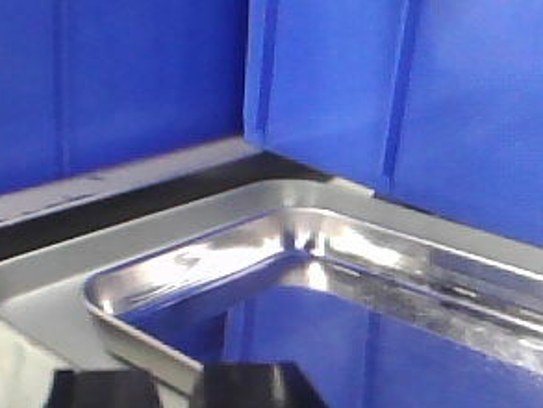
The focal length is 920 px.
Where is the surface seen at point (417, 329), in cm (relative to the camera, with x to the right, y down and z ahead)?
(7.3, 6.4, 48.2)

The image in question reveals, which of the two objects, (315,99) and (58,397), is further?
(315,99)

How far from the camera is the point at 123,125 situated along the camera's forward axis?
60.3 cm

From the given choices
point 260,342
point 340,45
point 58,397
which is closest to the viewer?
point 58,397

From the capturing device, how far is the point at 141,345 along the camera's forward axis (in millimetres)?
390

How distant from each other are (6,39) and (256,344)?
0.236 m

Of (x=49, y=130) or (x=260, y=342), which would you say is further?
(x=49, y=130)

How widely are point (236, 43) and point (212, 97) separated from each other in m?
0.042

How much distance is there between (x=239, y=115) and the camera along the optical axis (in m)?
0.693

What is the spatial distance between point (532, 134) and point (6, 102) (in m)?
0.298

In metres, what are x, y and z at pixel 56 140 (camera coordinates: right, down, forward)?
(-0.137, -0.041, 0.573)

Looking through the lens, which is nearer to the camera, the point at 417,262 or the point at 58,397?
the point at 58,397

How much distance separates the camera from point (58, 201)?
1.869 feet

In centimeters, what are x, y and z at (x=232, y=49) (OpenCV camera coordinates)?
(-2.8, -11.1, 65.4)

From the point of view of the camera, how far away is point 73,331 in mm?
437

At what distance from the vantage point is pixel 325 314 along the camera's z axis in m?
0.494

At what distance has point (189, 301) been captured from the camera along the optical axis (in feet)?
1.569

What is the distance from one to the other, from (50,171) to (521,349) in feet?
0.973

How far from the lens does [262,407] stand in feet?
0.335

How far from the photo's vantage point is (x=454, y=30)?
0.523 m

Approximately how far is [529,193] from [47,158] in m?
0.285

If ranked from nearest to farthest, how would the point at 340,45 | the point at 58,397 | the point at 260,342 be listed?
1. the point at 58,397
2. the point at 260,342
3. the point at 340,45

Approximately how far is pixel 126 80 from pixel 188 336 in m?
0.215
